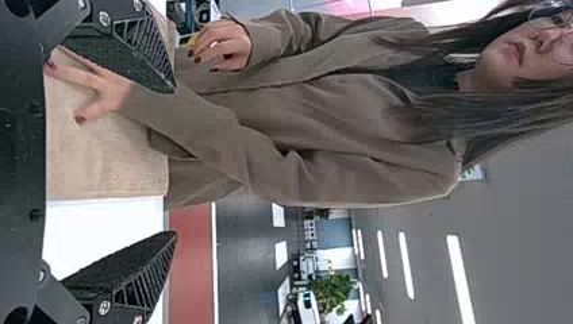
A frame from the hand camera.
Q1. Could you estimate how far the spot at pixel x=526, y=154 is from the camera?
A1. The spot at pixel x=526, y=154 has a depth from the camera of 2.243 meters.

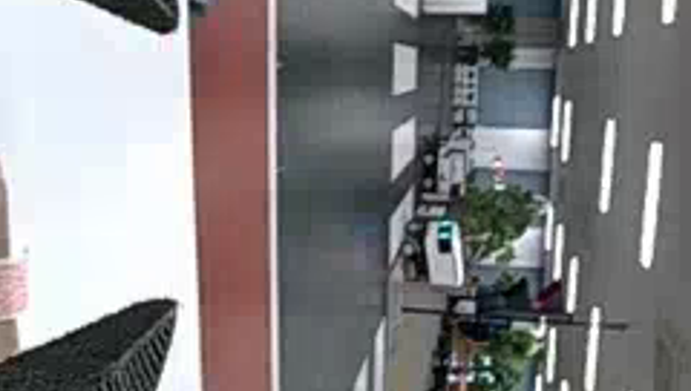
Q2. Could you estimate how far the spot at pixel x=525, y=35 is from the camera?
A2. The spot at pixel x=525, y=35 has a depth from the camera of 13.183 meters.

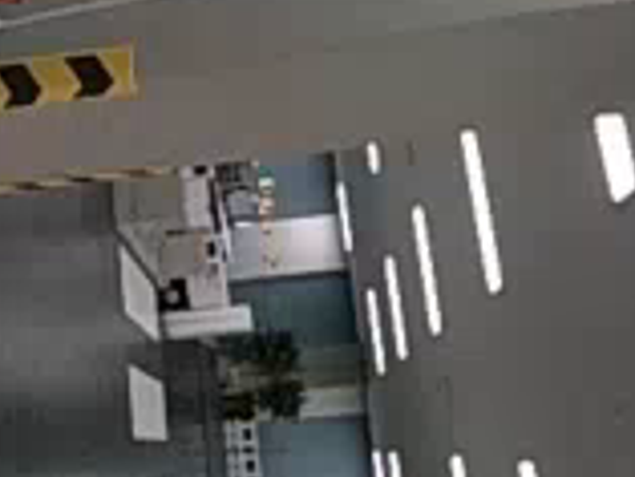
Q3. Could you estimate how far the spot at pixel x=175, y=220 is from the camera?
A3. The spot at pixel x=175, y=220 has a depth from the camera of 6.988 meters.

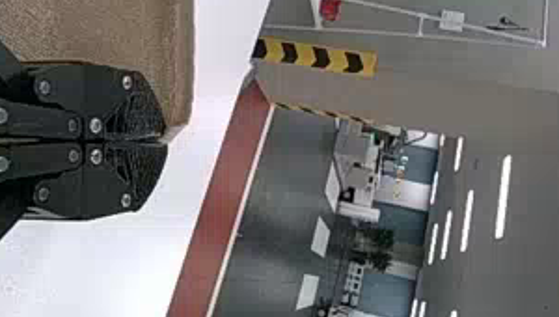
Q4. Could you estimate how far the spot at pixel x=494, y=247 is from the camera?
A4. The spot at pixel x=494, y=247 has a depth from the camera of 5.956 meters.

